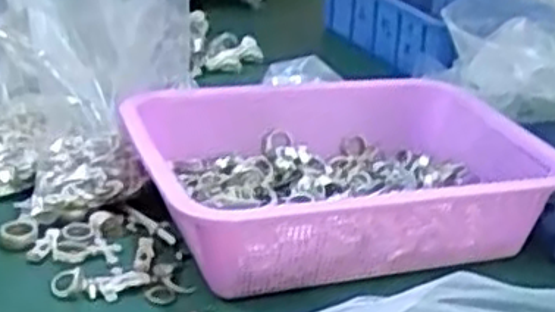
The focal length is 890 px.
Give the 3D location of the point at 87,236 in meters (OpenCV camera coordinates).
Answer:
(-0.135, 0.057, 0.650)

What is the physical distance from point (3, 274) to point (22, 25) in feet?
0.682

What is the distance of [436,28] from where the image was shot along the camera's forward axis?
1030 millimetres

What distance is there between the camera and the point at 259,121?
0.739 m

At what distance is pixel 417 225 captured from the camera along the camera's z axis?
61.7 cm

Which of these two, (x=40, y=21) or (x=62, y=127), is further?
(x=62, y=127)

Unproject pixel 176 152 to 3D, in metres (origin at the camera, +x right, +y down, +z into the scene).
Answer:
(-0.080, -0.003, 0.728)

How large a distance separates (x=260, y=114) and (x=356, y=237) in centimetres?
17.6

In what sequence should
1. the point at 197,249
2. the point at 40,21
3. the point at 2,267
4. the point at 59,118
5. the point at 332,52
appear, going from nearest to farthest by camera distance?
the point at 197,249 → the point at 2,267 → the point at 40,21 → the point at 59,118 → the point at 332,52

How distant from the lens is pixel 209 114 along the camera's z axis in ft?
2.346

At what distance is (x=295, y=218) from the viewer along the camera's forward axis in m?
0.558

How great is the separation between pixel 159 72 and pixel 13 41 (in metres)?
0.149

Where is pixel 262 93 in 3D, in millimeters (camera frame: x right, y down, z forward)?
(-12, -51, 740)

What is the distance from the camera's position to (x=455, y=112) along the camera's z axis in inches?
31.07

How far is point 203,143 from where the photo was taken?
727mm

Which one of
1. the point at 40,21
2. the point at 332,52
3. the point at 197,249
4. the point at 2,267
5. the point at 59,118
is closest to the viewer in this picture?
the point at 197,249

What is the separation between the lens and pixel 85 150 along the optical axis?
0.695m

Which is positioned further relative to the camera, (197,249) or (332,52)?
(332,52)

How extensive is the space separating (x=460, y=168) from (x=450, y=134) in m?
0.109

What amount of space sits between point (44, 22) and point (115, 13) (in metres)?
0.057

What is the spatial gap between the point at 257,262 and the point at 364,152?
238 millimetres

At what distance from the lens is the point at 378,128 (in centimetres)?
77.9

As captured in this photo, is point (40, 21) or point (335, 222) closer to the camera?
point (335, 222)
